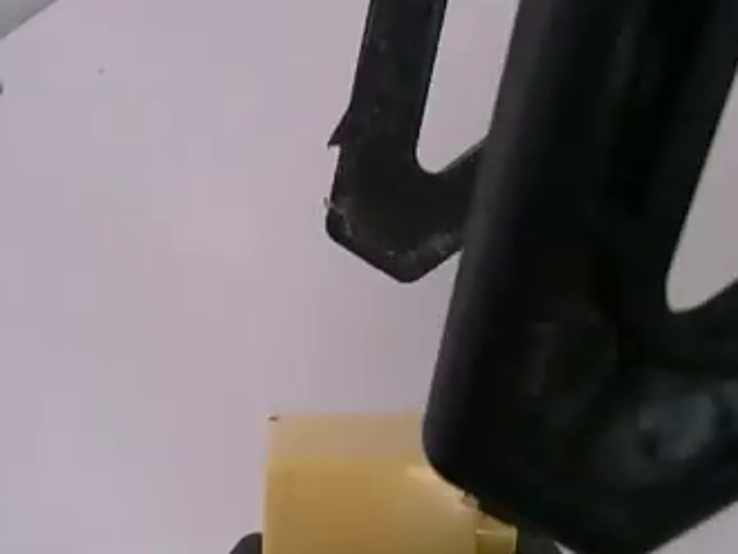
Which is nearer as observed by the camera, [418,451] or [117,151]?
[418,451]

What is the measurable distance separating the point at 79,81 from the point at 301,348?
6.86 inches

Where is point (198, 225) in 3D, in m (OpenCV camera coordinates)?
(-0.064, -0.020, 0.333)

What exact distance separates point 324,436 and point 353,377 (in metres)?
0.209

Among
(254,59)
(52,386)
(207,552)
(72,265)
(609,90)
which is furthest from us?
(254,59)

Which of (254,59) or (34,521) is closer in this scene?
(34,521)

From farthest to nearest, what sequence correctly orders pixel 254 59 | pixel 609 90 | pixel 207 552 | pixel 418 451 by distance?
pixel 254 59
pixel 207 552
pixel 418 451
pixel 609 90

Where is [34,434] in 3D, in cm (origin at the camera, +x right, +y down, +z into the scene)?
(-11.2, 5.3, 29.7)

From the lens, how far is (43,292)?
0.327 m

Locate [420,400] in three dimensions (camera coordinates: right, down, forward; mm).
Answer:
(17, 40, 282)

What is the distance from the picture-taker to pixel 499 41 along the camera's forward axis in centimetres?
36.1

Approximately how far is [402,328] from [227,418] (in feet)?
0.214

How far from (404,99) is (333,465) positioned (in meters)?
0.055

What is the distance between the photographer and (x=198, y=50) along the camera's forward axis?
0.384 metres

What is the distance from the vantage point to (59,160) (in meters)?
0.361

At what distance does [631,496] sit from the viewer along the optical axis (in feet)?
0.165

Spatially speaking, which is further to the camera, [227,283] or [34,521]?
[227,283]

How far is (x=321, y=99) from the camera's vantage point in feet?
1.174

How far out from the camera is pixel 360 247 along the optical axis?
4.63 inches

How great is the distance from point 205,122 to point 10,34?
123mm

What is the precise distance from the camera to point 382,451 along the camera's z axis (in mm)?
79

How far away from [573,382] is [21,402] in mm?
290

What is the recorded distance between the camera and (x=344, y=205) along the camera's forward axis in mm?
116
